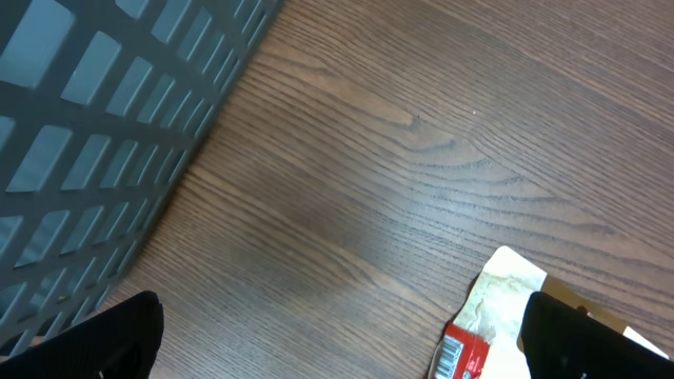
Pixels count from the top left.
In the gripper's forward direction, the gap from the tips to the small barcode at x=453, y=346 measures 11.4 centimetres.
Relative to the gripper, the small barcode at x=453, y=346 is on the right.
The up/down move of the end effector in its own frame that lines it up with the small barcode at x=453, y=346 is 15.4 centimetres down.
